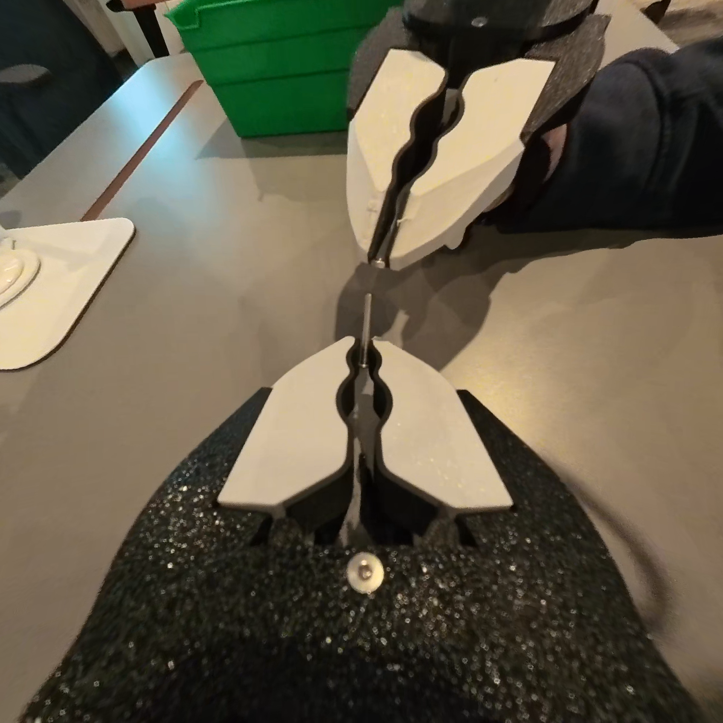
How far is the point at (622,524) from me, looking through this camera?
4.9 inches
How far is the point at (468,281) from me, looking through this camera?
7.8 inches
How far is the point at (545,315) from me, looking through this camera?
7.0 inches
How far is the point at (587,488) from me, looking through this camera?
5.2 inches
How far is the point at (395,301) from me, looking through this camera?
7.9 inches
How far is the point at (332,198) from me, looking through this camera?
10.6 inches
What's the depth of the point at (193,293) in this frame?
9.2 inches
How far is the point at (622,524) from the point at (468,281)?
5.7 inches
